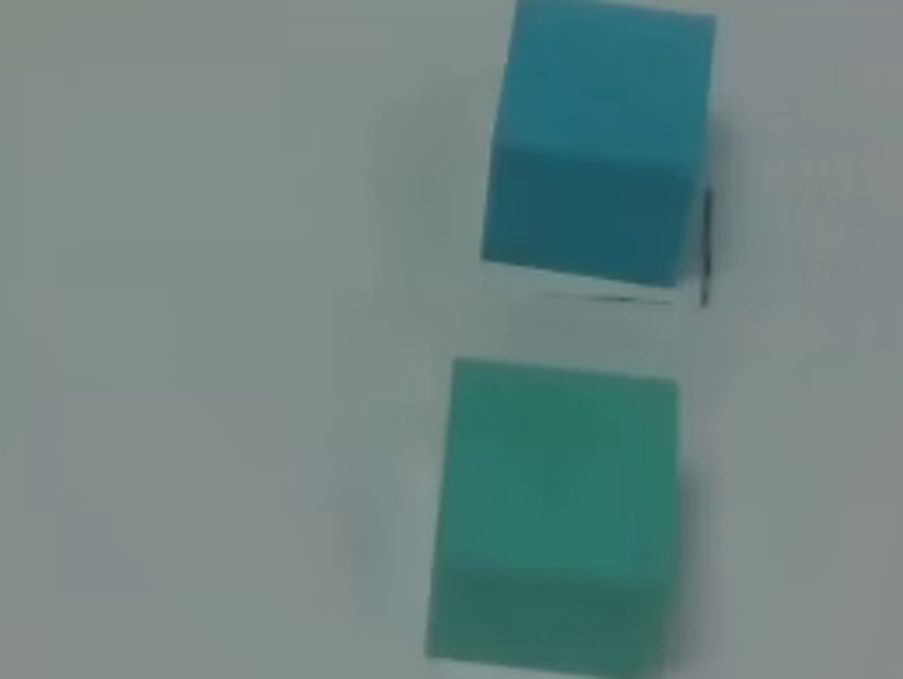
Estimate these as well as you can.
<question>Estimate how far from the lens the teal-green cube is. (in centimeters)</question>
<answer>Approx. 36.0 cm.</answer>
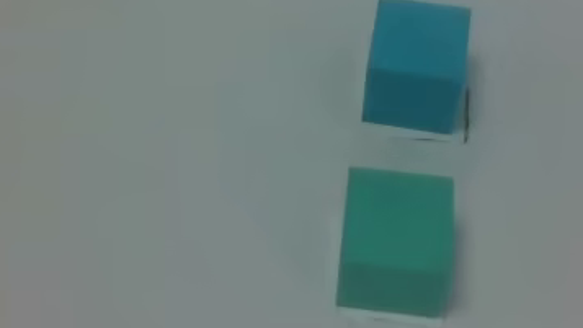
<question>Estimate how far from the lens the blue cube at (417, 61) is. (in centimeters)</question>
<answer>Approx. 41.2 cm.</answer>
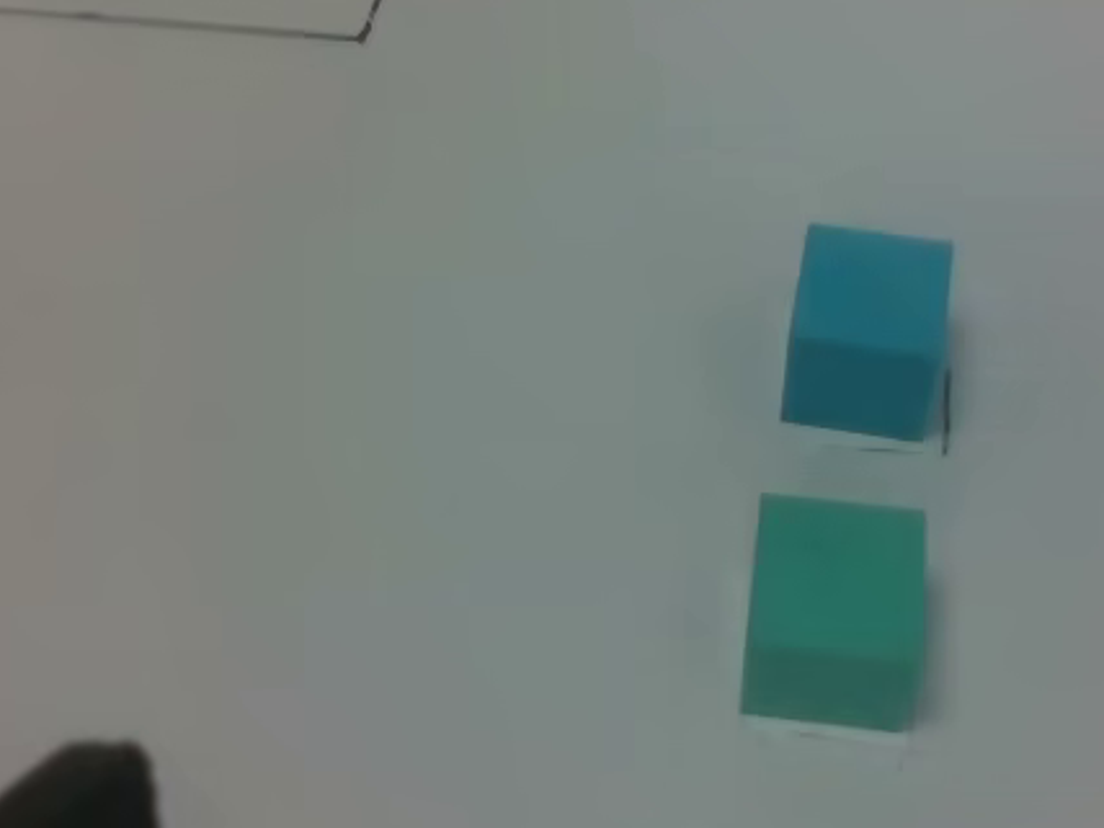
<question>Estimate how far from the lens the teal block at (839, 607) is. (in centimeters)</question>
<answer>Approx. 36.1 cm.</answer>
